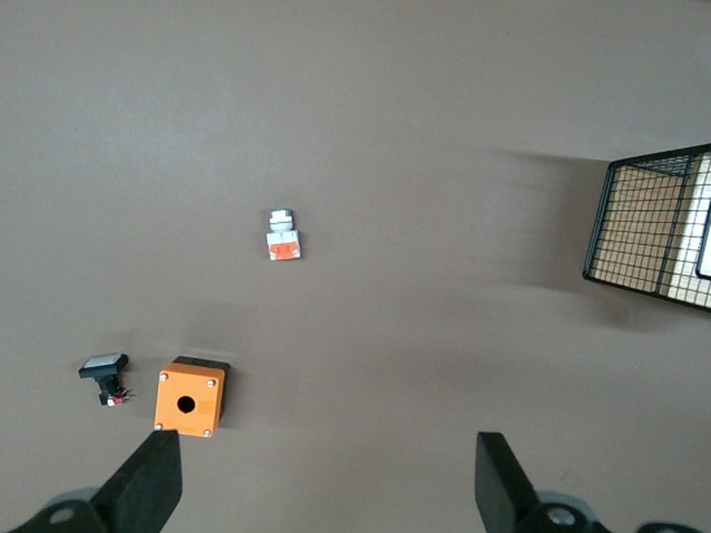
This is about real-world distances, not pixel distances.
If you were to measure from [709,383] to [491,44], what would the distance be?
0.554m

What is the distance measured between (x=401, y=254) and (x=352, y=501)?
35.1 centimetres

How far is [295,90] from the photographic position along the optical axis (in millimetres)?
634

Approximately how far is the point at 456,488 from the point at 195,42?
68.5 cm

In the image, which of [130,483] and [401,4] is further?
[401,4]

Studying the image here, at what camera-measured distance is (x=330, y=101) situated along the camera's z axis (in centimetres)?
63.7

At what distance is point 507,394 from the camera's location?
687 mm

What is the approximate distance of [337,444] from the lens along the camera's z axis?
0.688m

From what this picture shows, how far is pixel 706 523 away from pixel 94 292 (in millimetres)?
918

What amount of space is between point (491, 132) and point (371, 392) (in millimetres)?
377

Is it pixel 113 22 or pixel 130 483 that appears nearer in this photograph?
pixel 130 483

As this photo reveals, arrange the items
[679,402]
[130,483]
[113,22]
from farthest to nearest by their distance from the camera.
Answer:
[679,402] > [113,22] > [130,483]

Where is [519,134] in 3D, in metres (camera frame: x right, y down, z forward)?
(0.212, -0.171, 0.649)

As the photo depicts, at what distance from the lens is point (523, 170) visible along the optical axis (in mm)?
654

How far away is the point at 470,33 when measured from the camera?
633 millimetres

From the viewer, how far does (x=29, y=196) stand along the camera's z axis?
0.638 metres

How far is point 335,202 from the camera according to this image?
25.63 inches

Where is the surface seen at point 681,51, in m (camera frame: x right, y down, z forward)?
(0.423, -0.279, 0.644)

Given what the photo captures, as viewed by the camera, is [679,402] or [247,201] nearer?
[247,201]

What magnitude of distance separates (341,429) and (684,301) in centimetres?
43.9

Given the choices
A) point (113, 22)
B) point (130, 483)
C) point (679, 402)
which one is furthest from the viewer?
point (679, 402)

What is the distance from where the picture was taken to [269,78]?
0.631 m

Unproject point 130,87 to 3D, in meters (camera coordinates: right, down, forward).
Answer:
(-0.281, -0.223, 0.627)
